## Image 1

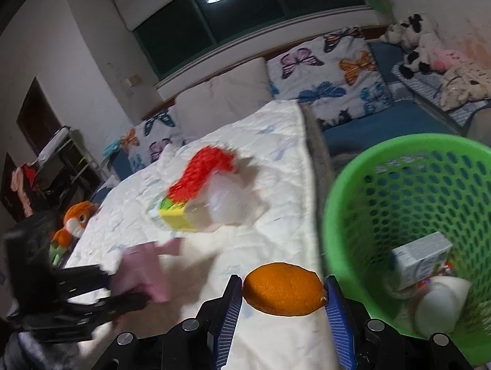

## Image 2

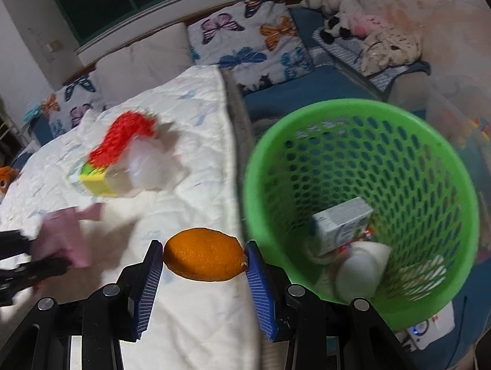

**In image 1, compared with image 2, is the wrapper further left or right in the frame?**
right

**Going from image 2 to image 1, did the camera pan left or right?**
left

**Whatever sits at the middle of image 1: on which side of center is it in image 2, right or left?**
left

